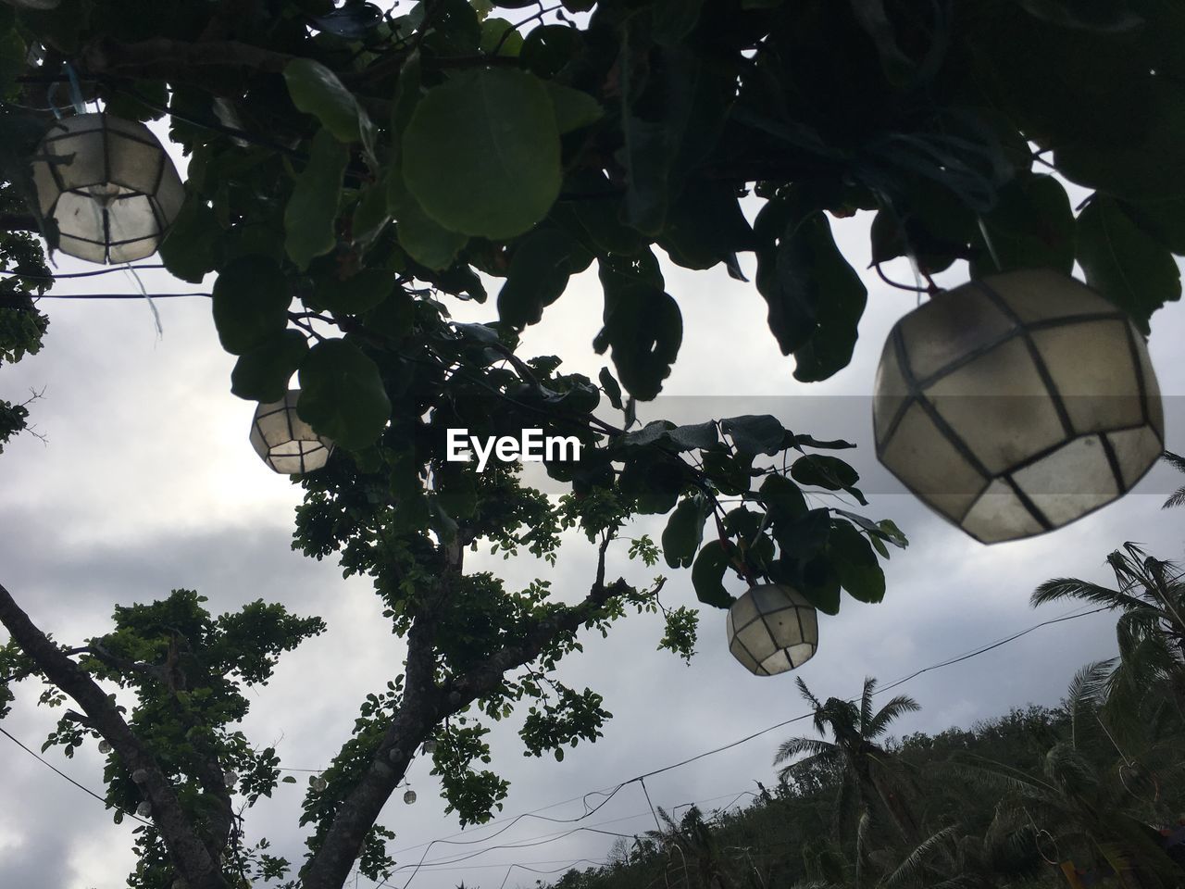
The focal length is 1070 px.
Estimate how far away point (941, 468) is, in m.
0.771
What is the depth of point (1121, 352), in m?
0.746
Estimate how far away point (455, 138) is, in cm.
65.4
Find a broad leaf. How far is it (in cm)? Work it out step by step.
Pixel: (483, 153)
Edge pixels: (477, 233), (491, 70)
Apparent size = sqrt((491 - 477)^2 + (233 - 70)^2) = 164 px
Physical size: about 10.1 cm
Depth = focal length * physical size / apparent size = 1070 * 10.1 / 164 = 65.9 cm
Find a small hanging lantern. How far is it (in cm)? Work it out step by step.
Pixel: (1016, 403)
Edge pixels: (872, 410), (1159, 398)
Apparent size = sqrt((1159 - 872)^2 + (410 - 398)^2) = 287 px
Physical size: about 20.3 cm
Depth = focal length * physical size / apparent size = 1070 * 20.3 / 287 = 75.7 cm
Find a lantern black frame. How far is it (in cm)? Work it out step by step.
Pixel: (1054, 398)
Edge pixels: (874, 413), (1160, 418)
Apparent size = sqrt((1160 - 874)^2 + (418 - 413)^2) = 286 px
Physical size: about 20.2 cm
Depth = focal length * physical size / apparent size = 1070 * 20.2 / 286 = 75.6 cm
